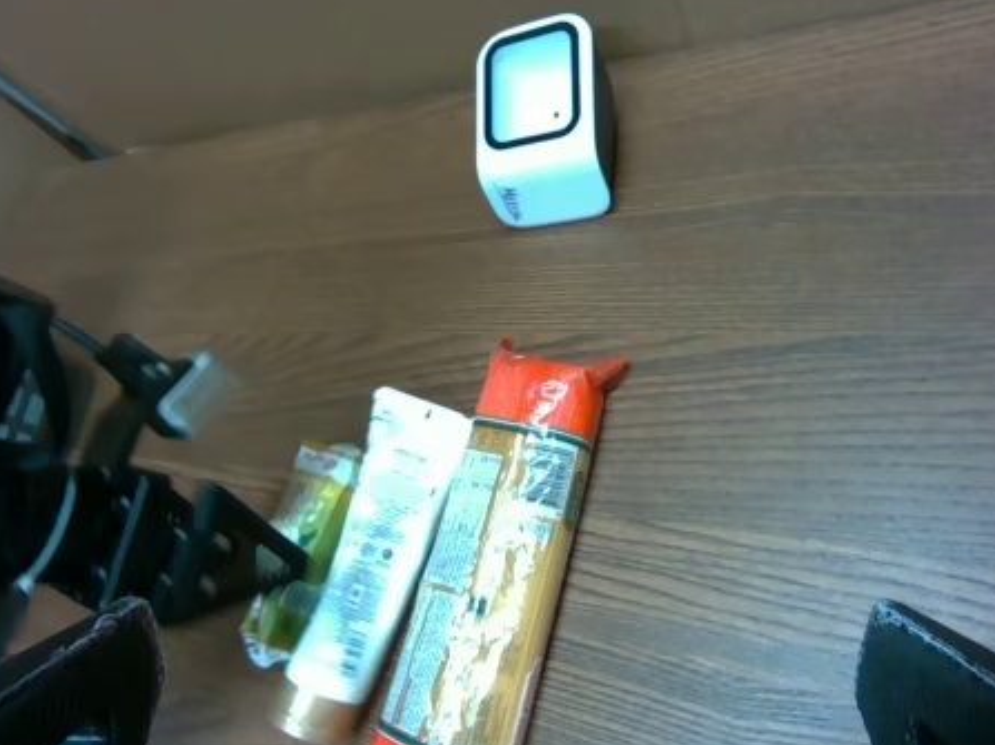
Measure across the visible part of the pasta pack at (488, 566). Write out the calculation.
True size: about 7.8 cm
Opposite edges: (432, 551), (563, 586)
Size in pixels = sqrt((563 - 432)^2 + (586 - 551)^2) = 136 px
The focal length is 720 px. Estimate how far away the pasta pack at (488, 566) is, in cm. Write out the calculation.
Depth = focal length * true size / size in pixels = 720 * 7.8 / 136 = 41.3 cm
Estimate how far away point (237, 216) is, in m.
0.730
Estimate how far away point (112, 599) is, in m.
0.313
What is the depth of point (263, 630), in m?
0.438
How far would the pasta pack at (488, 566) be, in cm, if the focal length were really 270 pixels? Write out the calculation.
Depth = focal length * true size / size in pixels = 270 * 7.8 / 136 = 15.5 cm
